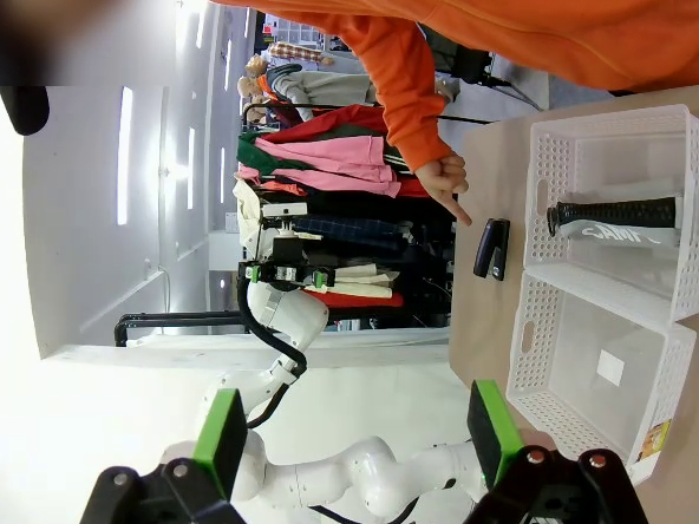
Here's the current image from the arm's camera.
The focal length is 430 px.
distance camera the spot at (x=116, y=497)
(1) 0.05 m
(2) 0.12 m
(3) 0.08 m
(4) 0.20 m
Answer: 3
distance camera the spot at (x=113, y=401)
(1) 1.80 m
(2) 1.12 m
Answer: 1
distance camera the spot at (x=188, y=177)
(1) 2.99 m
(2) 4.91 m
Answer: 2
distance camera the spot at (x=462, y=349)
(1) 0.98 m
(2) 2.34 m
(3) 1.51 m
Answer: 1
